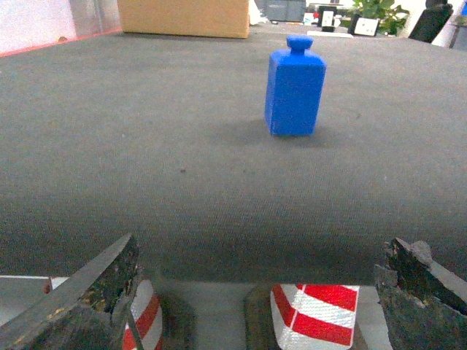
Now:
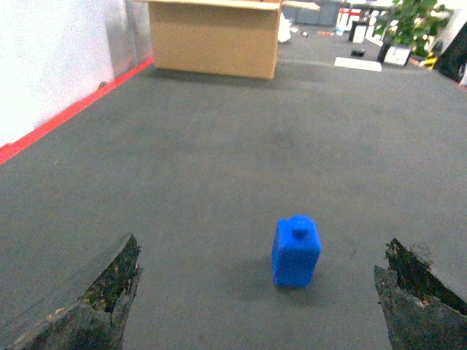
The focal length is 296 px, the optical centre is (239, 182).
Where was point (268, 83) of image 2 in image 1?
[242, 40]
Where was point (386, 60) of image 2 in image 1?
[356, 32]
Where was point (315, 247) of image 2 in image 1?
[318, 63]
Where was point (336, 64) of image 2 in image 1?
[308, 34]
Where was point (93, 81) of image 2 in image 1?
[51, 29]
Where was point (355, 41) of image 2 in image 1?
[324, 24]
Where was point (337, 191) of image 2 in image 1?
[329, 86]
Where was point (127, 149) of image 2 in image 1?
[89, 67]
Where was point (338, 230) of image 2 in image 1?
[337, 104]
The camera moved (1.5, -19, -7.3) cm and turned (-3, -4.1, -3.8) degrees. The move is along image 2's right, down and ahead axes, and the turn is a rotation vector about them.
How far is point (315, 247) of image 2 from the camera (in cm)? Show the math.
In image 1: (318, 63)
Lens distortion: small
With the camera's turn undone = (318, 63) rotated by (3, 4.1, 3.8) degrees = (352, 48)
Parallax in y = 48 - 247 = -199 px
Pixels from centre = 48 - 182 = -134 px
Depth = (focal length * move down - pixels from centre * move ahead) / parallax = (296 * (-19) - (-134) * (-7.3)) / (-199) = (-5624 - 978.2) / (-199) = -6602.2 / (-199) = 33.2 cm
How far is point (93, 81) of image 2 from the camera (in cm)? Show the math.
In image 1: (51, 29)
Lens distortion: small
With the camera's turn undone = (51, 29) rotated by (3, 4.1, 3.8) degrees = (85, 4)
Parallax in y = 4 - 81 = -77 px
Pixels from centre = 4 - 182 = -178 px
Depth = (focal length * move down - pixels from centre * move ahead) / parallax = (296 * (-19) - (-178) * (-7.3)) / (-77) = (-5624 - 1299.4) / (-77) = -6923.4 / (-77) = 89.9 cm
